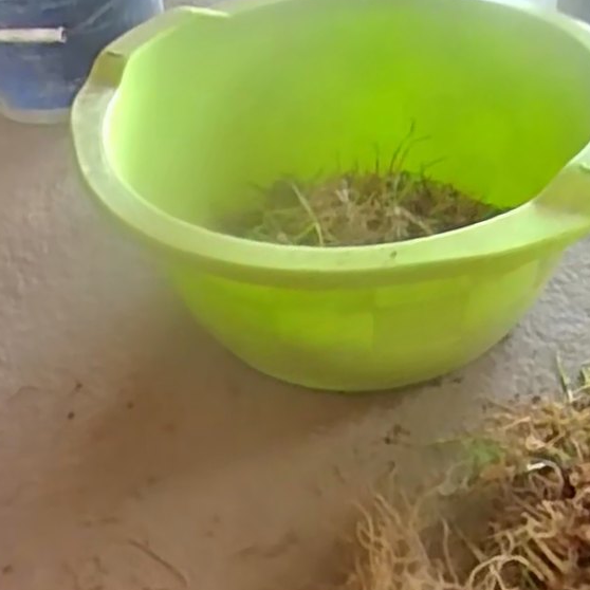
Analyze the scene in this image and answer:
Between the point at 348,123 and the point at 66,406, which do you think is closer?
the point at 66,406

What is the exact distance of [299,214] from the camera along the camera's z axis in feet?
1.76

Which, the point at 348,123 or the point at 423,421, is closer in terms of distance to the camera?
the point at 423,421

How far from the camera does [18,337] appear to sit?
0.62 m

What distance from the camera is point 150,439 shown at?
53.9 centimetres

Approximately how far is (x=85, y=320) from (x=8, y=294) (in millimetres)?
87

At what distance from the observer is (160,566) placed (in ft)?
1.52

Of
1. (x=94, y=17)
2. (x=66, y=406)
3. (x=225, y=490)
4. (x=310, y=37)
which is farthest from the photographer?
(x=94, y=17)

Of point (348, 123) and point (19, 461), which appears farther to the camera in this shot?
point (348, 123)

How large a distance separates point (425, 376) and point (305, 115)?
27.4cm

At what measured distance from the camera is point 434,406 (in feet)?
1.75

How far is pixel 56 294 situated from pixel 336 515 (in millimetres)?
323

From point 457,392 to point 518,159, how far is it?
0.784ft

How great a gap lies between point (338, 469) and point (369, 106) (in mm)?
336

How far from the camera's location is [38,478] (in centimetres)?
52.5

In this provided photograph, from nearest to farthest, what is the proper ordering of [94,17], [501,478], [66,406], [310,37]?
[501,478]
[66,406]
[310,37]
[94,17]

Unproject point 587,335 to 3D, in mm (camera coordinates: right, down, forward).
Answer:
(212, 29, 567)

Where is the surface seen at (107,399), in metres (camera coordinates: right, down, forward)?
(-0.137, 0.076, 0.576)

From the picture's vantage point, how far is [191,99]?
0.64m

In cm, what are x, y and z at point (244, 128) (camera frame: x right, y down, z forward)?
(-4.4, -14.5, 67.2)

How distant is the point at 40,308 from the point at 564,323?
41.7 centimetres

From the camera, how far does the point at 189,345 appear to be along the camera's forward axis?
0.60 meters

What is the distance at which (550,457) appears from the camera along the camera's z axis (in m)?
0.43
